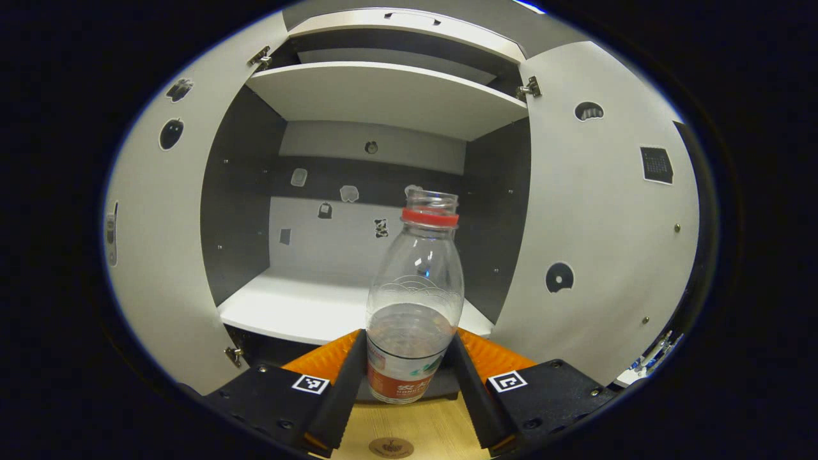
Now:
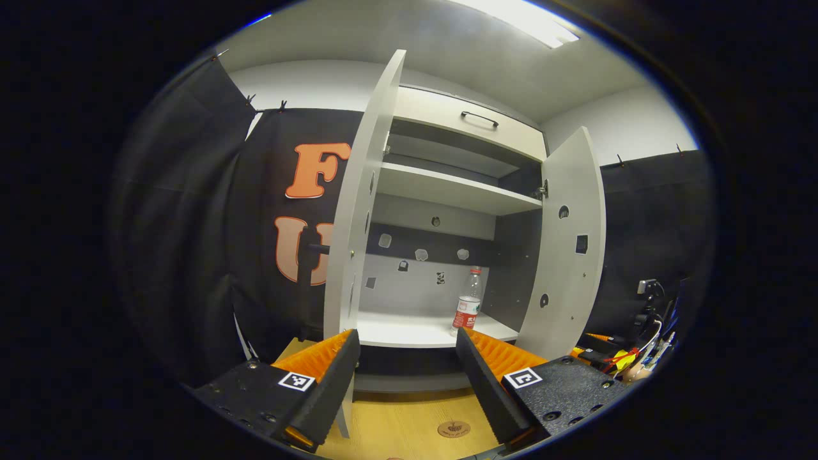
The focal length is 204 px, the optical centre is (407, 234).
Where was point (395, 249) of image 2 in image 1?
[314, 188]
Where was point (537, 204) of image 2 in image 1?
[520, 106]
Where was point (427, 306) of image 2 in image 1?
[360, 271]
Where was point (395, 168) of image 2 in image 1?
[275, 67]
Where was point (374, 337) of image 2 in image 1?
[251, 315]
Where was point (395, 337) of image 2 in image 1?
[280, 318]
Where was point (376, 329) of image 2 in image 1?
[265, 303]
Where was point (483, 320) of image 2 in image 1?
[443, 294]
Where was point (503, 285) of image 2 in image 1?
[474, 242]
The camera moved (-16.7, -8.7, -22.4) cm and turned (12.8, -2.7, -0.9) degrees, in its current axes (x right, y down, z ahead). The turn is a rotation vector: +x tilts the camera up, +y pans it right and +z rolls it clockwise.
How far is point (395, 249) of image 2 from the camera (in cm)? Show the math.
In image 1: (314, 188)
Lens distortion: too large to triangulate
Estimated depth ≈ 70.6 cm
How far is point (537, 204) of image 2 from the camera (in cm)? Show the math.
In image 1: (520, 106)
Lens distortion: too large to triangulate
Estimated depth ≈ 49.5 cm
